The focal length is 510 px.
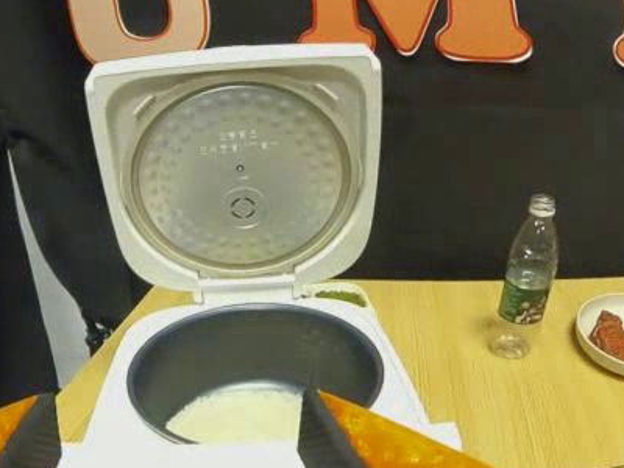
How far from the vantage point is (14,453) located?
96mm

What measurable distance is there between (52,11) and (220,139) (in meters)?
0.708

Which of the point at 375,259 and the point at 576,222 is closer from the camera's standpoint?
the point at 576,222

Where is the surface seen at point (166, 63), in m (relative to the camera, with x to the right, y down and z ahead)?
(-0.108, -0.151, 0.354)

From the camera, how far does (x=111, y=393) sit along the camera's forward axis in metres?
0.349

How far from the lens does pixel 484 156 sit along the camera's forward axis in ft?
2.392

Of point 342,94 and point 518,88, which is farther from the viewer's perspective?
point 518,88

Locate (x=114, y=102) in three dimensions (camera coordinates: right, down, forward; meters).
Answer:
(-0.157, -0.123, 0.370)

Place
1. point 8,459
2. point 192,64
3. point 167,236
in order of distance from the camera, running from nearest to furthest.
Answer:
point 8,459 → point 192,64 → point 167,236

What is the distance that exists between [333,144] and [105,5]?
0.642 metres

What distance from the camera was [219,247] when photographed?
472mm

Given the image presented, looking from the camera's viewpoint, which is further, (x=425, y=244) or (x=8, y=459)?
(x=425, y=244)

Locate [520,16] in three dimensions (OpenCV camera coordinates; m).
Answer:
(0.330, -0.343, 0.629)

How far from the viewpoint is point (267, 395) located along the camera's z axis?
1.593 ft

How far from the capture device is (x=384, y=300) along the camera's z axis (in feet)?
2.521

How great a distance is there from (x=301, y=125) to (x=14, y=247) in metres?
0.906

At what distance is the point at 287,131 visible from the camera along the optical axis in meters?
0.407

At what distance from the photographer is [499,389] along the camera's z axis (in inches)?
21.26

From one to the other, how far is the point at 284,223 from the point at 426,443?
1.159ft

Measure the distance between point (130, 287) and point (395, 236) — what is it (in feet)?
2.273

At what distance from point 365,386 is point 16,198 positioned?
972 mm

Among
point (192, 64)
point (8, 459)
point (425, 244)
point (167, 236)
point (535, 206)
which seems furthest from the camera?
point (425, 244)

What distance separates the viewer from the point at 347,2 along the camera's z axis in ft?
2.226
